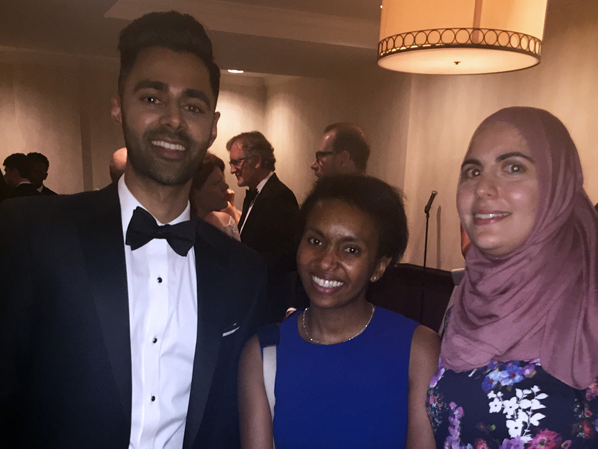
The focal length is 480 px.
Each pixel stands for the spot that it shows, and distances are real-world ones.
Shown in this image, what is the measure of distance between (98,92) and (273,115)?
3084 millimetres

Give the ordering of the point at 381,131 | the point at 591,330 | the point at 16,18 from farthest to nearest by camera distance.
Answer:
the point at 381,131, the point at 16,18, the point at 591,330

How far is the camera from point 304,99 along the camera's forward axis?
8080 mm

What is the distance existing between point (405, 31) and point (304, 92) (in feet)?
20.2

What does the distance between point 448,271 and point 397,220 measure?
160 inches

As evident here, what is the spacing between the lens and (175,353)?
130cm

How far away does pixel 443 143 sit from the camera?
5.45m

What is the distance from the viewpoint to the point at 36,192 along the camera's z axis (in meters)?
4.33

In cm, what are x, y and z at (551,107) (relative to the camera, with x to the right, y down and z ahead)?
(221, -102, 425)

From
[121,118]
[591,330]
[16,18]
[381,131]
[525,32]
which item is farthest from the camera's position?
[381,131]

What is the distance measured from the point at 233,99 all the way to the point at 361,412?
27.8 feet

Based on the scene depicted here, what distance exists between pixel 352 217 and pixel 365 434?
638mm

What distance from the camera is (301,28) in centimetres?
535

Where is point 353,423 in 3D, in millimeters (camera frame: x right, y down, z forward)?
(162, 586, 1424)

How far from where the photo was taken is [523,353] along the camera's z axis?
1.20 metres

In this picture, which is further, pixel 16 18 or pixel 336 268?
pixel 16 18

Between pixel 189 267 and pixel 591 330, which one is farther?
pixel 189 267

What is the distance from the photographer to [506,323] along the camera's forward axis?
4.05 feet

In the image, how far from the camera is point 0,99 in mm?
7017

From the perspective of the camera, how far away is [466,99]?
512cm

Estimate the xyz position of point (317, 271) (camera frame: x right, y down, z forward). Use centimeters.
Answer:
(6, 14, 146)

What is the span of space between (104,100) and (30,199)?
285 inches

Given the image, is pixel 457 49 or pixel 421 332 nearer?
pixel 421 332
